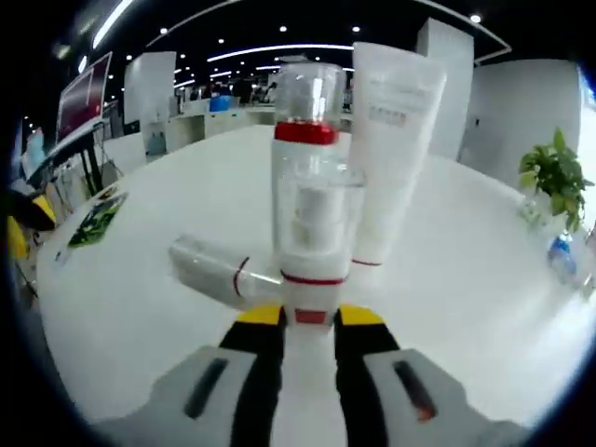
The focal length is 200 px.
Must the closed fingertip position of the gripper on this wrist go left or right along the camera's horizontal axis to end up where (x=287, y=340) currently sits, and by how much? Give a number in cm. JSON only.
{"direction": "left", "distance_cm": 2.7}

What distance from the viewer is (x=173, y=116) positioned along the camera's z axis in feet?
8.349

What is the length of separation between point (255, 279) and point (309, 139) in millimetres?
109

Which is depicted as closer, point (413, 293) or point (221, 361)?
point (221, 361)

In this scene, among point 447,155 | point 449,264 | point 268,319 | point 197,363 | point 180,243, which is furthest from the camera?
point 447,155

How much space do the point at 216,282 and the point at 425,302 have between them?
0.190 meters

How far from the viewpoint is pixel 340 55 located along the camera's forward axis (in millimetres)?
3686

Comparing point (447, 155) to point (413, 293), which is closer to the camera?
point (413, 293)

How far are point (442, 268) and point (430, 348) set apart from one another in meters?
0.108

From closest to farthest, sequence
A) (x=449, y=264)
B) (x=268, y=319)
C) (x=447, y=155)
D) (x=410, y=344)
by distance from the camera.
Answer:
1. (x=268, y=319)
2. (x=410, y=344)
3. (x=449, y=264)
4. (x=447, y=155)

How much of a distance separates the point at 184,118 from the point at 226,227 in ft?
12.205

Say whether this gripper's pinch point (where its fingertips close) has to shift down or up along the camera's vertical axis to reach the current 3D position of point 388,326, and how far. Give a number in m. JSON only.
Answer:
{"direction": "down", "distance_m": 0.033}

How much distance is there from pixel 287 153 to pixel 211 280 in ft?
0.393

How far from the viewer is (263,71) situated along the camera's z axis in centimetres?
408.4

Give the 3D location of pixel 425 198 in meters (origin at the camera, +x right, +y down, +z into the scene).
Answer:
(0.233, -0.040, 0.340)

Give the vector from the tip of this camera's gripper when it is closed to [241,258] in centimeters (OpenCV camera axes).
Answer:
(-6.7, -2.3, 2.6)

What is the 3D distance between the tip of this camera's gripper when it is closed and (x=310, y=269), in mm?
66

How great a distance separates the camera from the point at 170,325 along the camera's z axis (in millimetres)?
111

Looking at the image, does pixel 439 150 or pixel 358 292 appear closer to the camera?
pixel 358 292

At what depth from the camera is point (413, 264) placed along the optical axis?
19.4cm

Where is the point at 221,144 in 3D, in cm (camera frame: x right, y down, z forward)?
(-29.1, -24.7, 57.2)

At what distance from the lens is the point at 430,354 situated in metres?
0.106

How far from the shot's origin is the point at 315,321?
0.093 meters

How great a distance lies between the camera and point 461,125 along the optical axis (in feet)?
5.732

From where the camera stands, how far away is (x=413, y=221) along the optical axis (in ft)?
0.881

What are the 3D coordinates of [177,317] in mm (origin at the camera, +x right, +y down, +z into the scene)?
(-108, 81, 119)

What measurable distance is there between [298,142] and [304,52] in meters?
5.646
